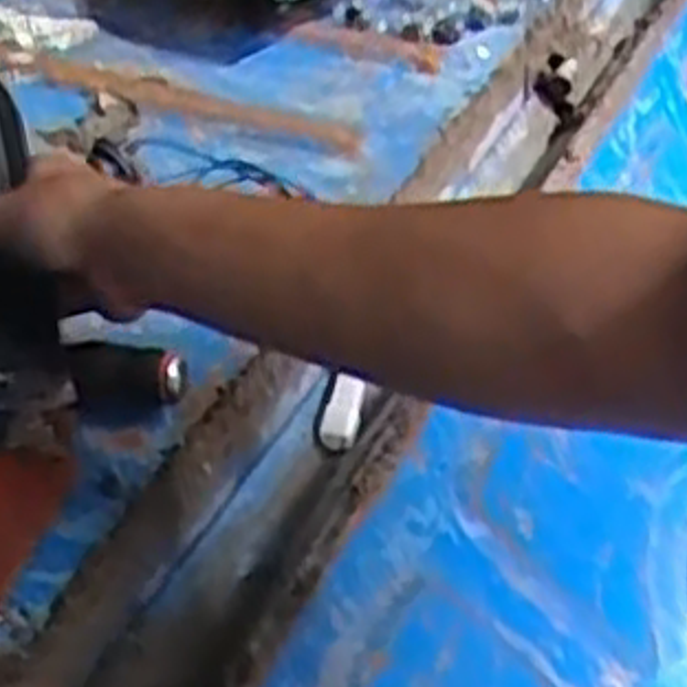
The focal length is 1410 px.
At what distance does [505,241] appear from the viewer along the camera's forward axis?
1.623 ft

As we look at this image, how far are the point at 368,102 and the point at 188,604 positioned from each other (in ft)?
1.273

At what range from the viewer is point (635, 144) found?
92.2 centimetres

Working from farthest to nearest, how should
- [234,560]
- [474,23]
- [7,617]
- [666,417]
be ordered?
[474,23] > [234,560] > [7,617] > [666,417]

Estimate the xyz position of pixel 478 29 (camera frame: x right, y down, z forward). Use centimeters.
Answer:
(9.2, -21.2, 96.0)

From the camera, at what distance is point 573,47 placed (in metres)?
1.004

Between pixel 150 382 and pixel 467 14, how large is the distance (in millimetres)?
426

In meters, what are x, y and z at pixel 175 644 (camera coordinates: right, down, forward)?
(-0.072, 0.129, 0.599)

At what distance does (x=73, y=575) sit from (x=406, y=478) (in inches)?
6.44

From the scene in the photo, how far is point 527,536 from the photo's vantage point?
686 mm

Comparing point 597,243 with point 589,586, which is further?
point 589,586

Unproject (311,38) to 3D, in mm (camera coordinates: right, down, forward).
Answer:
(-21, -202, 942)

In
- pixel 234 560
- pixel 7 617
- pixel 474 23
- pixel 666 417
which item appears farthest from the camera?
pixel 474 23

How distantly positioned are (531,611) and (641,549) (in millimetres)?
94

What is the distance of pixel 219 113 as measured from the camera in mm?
876

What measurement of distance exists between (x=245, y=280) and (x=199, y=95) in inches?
15.96

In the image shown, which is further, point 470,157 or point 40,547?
point 470,157

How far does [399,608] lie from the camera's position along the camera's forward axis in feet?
2.011

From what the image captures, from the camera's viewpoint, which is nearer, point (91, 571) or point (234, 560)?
point (91, 571)

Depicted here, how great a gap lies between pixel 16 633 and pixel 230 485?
134 mm

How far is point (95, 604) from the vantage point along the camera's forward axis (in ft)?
1.901

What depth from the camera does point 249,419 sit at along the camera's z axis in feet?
2.198

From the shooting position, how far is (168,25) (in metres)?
0.961
